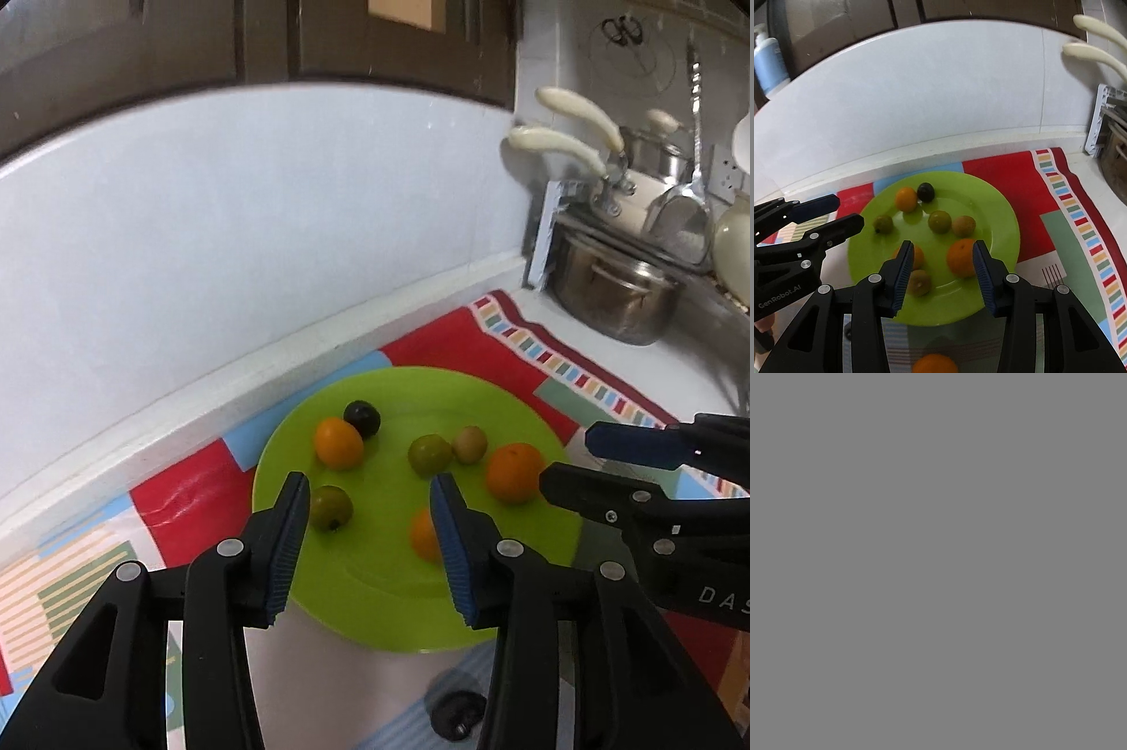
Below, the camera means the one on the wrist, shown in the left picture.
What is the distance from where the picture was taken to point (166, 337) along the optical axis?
200 millimetres

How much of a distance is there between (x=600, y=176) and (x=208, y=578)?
0.52 metres

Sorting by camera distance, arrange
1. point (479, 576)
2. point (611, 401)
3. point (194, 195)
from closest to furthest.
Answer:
point (479, 576), point (194, 195), point (611, 401)

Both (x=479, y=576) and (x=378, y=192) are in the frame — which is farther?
(x=378, y=192)

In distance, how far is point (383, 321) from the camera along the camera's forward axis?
319 millimetres

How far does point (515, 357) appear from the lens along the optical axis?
34.8cm

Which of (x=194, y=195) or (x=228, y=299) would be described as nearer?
(x=194, y=195)

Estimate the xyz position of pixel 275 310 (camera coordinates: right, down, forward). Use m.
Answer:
(-0.073, -0.048, 0.251)

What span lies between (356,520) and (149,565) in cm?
14.9

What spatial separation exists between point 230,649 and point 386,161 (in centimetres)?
29.4

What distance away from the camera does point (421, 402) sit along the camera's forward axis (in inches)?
11.18

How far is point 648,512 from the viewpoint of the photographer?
0.265 ft

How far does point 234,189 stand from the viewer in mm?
181

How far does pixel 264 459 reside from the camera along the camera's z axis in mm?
229

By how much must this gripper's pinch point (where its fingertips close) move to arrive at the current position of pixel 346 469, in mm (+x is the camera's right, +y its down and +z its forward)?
(-18, 26, 112)

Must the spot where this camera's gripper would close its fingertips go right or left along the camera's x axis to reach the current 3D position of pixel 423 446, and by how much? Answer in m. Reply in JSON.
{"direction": "right", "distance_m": 0.035}

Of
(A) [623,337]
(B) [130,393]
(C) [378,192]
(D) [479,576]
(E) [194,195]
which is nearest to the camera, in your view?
(D) [479,576]

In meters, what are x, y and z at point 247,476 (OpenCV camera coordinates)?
(-0.091, 0.071, 0.233)

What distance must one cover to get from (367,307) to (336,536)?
0.643ft

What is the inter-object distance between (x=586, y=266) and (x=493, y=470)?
31.3cm

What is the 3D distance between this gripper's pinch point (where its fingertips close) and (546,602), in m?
0.08

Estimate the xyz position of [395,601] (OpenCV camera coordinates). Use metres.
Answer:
(0.012, 0.125, 0.168)

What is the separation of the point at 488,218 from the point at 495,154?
78 mm

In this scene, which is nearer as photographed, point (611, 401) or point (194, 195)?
point (194, 195)

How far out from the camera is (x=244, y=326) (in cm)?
23.9

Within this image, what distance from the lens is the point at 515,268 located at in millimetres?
438

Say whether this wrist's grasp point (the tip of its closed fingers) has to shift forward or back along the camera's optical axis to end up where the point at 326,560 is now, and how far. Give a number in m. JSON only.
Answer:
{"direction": "forward", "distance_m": 0.056}
